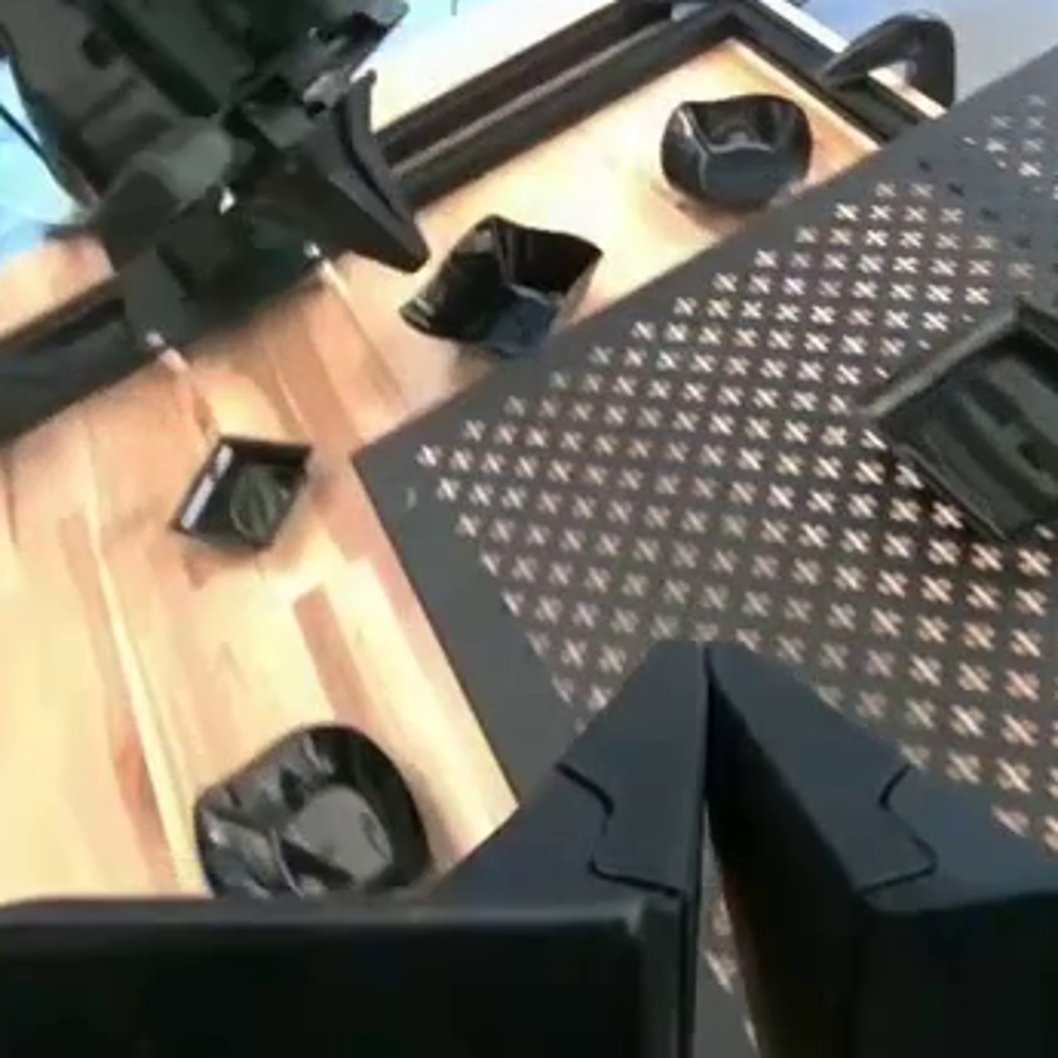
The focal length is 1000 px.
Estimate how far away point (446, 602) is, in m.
0.289
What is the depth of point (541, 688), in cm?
26.8
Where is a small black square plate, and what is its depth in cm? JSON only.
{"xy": [1016, 415], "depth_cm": 27.5}
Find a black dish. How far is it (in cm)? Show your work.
Position in the image: (737, 142)
Endpoints: (663, 153), (811, 153)
Apparent span = 811 − 663 = 148 px
Real span ≈ 8.3 cm
Depth = focal length × real span / apparent span = 1000 × 8.3 / 148 = 56.1 cm
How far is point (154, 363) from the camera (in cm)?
60.9
